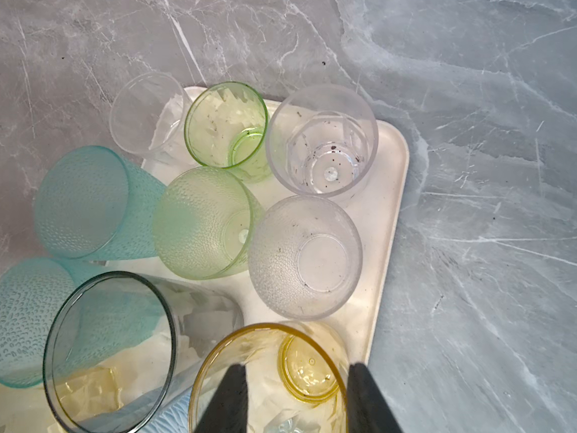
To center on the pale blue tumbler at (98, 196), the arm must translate left.
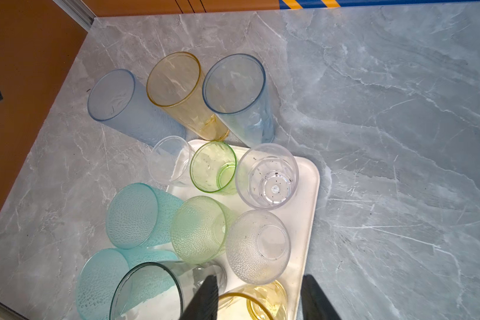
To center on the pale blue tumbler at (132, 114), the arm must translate left.
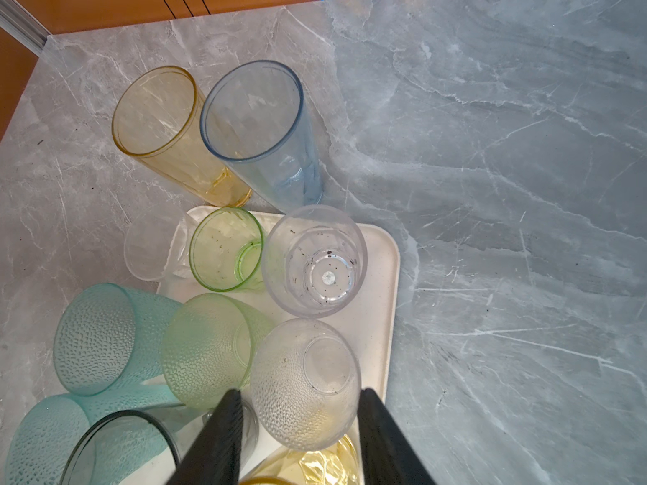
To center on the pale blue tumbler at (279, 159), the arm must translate left.
